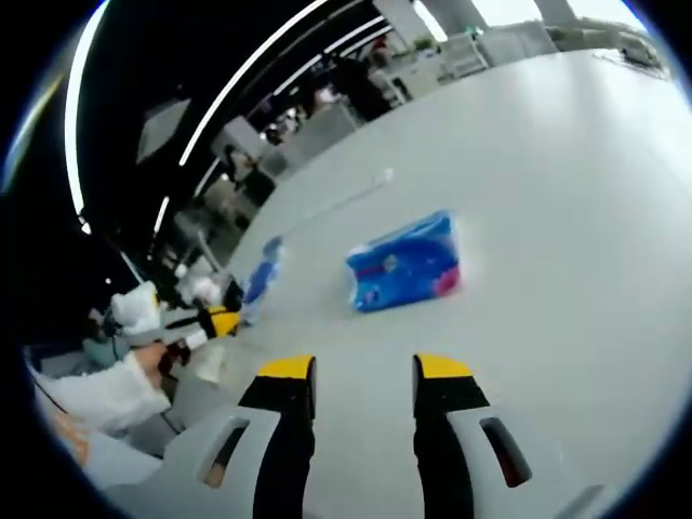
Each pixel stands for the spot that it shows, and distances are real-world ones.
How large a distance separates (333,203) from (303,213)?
12.4 cm

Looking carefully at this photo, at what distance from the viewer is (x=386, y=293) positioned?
0.244 metres

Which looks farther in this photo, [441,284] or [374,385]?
[441,284]

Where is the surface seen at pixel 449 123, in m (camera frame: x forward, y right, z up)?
(0.438, 0.207, 0.296)

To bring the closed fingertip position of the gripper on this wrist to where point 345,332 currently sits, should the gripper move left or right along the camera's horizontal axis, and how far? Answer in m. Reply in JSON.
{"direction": "left", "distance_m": 0.027}

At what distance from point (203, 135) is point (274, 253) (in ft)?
15.200

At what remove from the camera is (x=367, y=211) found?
1.296 feet

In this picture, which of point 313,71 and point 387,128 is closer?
point 387,128

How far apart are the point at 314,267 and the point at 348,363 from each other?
0.199 meters

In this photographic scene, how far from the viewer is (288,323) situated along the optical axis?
12.96 inches

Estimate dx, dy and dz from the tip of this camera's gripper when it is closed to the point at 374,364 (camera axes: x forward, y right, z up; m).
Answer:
(0.075, 0.004, -0.053)

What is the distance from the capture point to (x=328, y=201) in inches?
21.19

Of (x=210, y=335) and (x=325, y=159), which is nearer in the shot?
(x=210, y=335)

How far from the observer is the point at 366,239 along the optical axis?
344 millimetres

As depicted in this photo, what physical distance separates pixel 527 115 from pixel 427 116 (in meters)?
0.312

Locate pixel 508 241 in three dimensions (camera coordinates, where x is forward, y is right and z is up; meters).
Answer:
(0.195, 0.150, 0.011)

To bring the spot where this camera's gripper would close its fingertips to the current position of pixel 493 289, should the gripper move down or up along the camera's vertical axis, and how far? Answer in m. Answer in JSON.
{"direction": "up", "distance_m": 0.023}

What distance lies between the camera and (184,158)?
3.173 meters

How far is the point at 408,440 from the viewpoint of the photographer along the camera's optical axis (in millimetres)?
134

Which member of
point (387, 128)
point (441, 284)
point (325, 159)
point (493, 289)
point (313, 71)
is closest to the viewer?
point (493, 289)

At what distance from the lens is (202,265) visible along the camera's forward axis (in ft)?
5.927

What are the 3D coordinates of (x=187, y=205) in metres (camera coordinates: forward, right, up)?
(3.649, -3.496, 0.955)

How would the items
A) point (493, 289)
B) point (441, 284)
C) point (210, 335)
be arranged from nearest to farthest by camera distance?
point (493, 289) → point (441, 284) → point (210, 335)

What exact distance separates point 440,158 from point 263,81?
4.838 m

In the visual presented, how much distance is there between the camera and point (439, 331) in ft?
0.616

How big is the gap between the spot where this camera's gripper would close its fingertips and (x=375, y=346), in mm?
97

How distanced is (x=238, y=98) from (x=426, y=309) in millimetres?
4966
